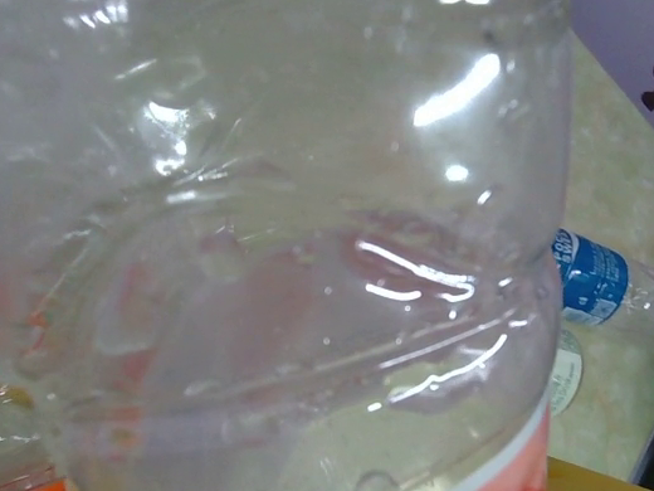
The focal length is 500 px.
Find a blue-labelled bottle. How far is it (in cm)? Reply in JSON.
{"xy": [590, 276], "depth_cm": 33.6}
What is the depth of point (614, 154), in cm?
49.5
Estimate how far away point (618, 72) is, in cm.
59.0
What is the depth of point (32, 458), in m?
0.233
